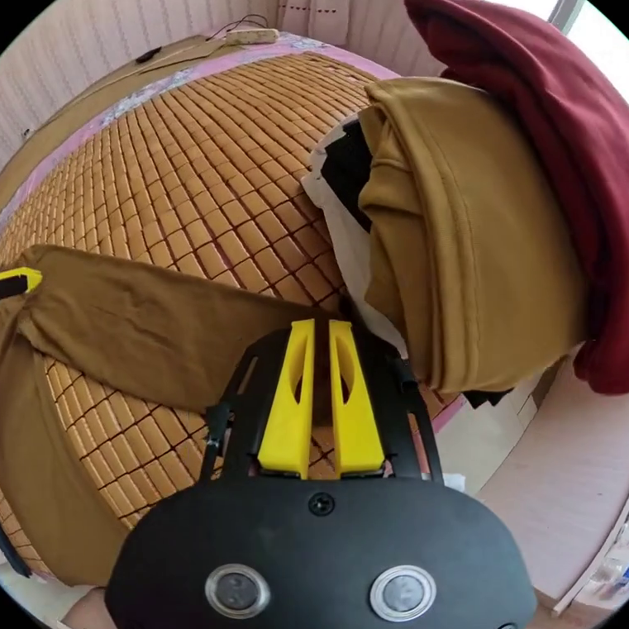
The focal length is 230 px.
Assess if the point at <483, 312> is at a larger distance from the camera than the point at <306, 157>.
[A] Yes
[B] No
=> B
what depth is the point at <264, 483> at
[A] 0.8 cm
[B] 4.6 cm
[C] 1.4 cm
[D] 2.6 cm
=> B
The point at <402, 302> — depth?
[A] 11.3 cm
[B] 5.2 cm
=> A
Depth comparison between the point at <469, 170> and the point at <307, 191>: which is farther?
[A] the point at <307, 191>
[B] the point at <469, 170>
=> A
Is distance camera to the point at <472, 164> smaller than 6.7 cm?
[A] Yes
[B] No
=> B
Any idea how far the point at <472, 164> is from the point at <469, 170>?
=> 0.5 cm
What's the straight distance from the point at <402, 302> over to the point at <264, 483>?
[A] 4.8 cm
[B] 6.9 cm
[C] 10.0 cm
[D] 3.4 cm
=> C
